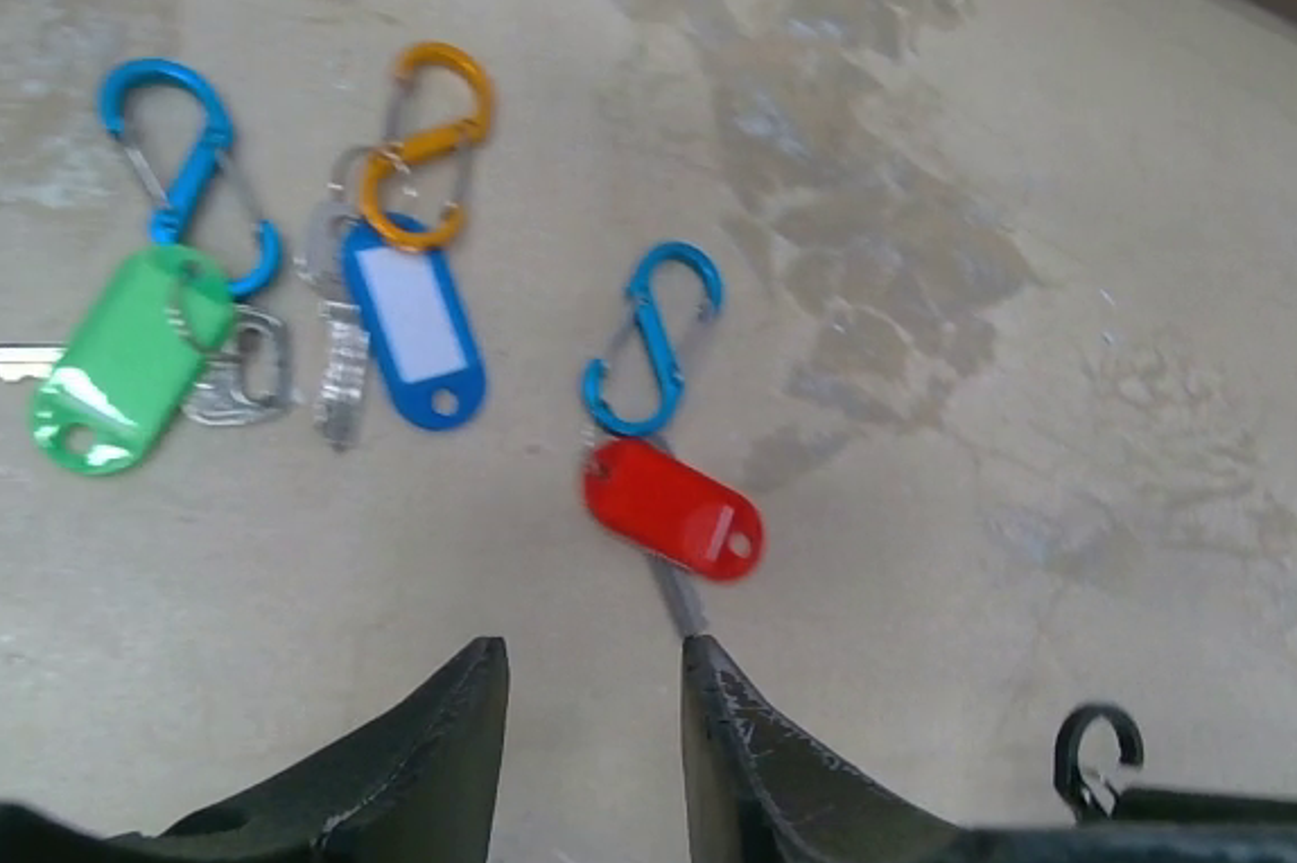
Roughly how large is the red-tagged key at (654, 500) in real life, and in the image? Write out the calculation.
Actual size ≈ 4.7 cm
Opposite edges: (589, 465), (757, 556)
Size in the image = √((757 - 589)² + (556 - 465)²) = 191 px
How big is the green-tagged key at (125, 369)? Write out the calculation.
Actual size ≈ 4.9 cm
Opposite edges: (61, 464), (204, 256)
Size in the image = √((204 - 61)² + (464 - 256)²) = 252 px
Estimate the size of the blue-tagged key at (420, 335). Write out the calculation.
Actual size ≈ 4.2 cm
Opposite edges: (385, 244), (455, 425)
Size in the image = √((455 - 385)² + (425 - 244)²) = 194 px
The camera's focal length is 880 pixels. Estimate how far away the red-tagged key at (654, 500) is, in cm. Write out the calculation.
Depth = focal length · actual size / size in the image = 880 · 4.7 / 191 = 21.7 cm
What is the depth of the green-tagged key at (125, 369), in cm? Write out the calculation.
Depth = focal length · actual size / size in the image = 880 · 4.9 / 252 = 17.1 cm
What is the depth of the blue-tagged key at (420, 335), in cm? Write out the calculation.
Depth = focal length · actual size / size in the image = 880 · 4.2 / 194 = 19.1 cm
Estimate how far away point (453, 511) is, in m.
0.192
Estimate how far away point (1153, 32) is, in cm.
28.6
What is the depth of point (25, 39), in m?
0.173
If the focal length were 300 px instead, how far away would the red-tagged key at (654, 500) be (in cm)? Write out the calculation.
Depth = focal length · actual size / size in the image = 300 · 4.7 / 191 = 7.4 cm
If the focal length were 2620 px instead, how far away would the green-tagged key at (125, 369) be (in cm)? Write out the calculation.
Depth = focal length · actual size / size in the image = 2620 · 4.9 / 252 = 50.9 cm
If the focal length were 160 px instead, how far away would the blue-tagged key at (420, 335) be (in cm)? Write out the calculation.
Depth = focal length · actual size / size in the image = 160 · 4.2 / 194 = 3.5 cm
